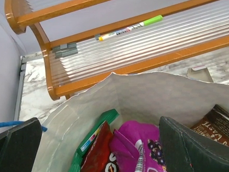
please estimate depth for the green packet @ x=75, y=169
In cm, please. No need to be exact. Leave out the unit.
24
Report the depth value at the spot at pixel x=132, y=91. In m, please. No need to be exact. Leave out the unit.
0.30
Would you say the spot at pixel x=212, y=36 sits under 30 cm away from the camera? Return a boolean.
False
